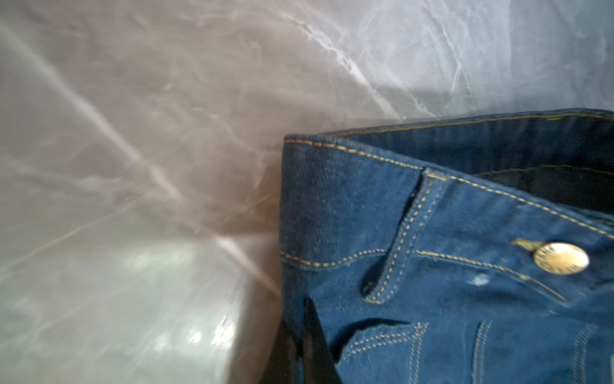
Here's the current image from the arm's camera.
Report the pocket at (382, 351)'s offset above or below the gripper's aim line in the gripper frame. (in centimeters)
down 6
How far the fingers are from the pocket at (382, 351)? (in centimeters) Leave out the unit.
8
